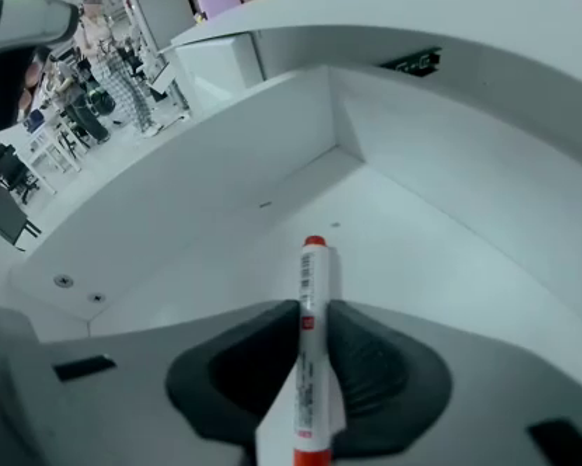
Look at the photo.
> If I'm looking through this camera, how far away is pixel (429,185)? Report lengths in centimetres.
12.0
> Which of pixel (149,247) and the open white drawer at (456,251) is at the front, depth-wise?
open white drawer at (456,251)
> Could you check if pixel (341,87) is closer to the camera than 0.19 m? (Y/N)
Y.
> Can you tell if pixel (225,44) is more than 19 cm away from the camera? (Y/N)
N.
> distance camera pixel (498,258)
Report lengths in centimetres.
9.7
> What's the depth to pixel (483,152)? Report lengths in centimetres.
7.6
